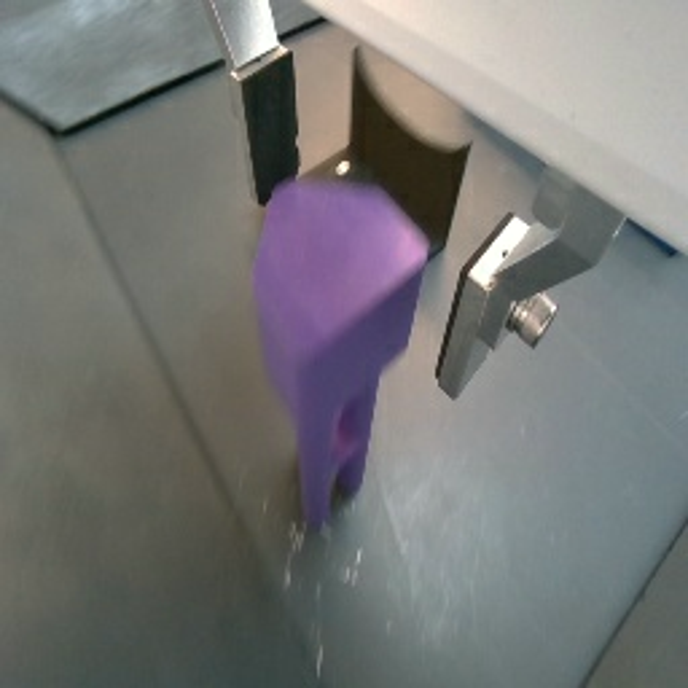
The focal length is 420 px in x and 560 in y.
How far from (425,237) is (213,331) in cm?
17.5

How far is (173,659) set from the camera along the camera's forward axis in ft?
0.553

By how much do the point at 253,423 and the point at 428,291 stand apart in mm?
152

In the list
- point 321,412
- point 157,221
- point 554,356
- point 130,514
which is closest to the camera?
point 321,412

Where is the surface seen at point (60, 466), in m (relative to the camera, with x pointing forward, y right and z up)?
(0.190, -0.126, -0.042)

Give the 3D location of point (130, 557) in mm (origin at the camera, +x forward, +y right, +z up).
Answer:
(183, -91, -71)

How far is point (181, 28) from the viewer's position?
43.2 cm

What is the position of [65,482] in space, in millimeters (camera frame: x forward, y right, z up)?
(186, -121, -47)

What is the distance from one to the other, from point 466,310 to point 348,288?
3.5 cm

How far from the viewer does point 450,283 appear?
328 millimetres

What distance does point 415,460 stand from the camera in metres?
0.265

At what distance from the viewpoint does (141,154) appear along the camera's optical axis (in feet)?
1.269

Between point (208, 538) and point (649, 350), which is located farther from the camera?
point (649, 350)

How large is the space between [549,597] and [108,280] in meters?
0.323

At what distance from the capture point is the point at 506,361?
29.8 cm

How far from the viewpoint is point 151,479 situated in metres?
0.216

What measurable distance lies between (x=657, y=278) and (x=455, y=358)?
0.312 m

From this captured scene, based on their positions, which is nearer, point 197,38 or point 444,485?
point 444,485

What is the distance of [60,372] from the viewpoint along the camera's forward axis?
0.223 m

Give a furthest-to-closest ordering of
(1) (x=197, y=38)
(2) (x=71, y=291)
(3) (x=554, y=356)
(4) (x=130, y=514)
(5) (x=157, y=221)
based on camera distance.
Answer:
1. (1) (x=197, y=38)
2. (5) (x=157, y=221)
3. (3) (x=554, y=356)
4. (2) (x=71, y=291)
5. (4) (x=130, y=514)

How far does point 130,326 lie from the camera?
11.17 inches

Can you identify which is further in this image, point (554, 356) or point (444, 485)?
point (554, 356)

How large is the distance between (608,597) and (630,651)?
0.084ft
